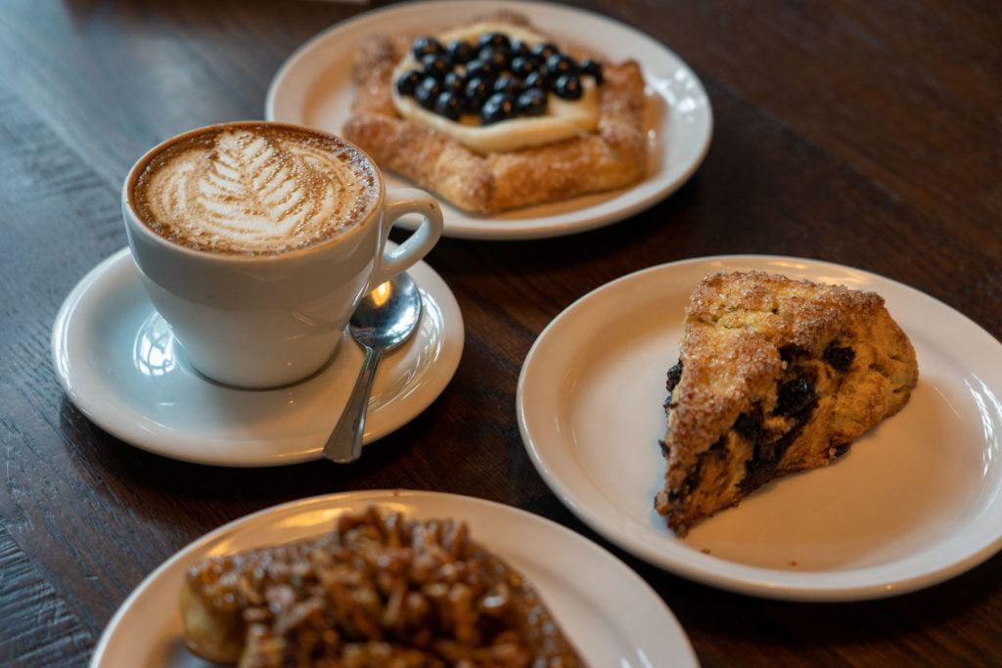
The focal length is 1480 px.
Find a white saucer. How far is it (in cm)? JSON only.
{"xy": [226, 417], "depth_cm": 53.0}
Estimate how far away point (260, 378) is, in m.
0.540
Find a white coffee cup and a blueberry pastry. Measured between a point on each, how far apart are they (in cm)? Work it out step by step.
White coffee cup: at (272, 289), depth ≈ 50.5 cm
Blueberry pastry: at (498, 114), depth ≈ 70.4 cm
Difference across the image ≈ 11.8 cm
Depth difference = 70.4 - 50.5 = 19.9 cm
Distance = sqrt(difference across the image^2 + depth difference^2) = sqrt(11.8^2 + 19.9^2) = 23.1 cm
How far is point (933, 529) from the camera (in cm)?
51.3
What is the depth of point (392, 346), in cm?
56.2
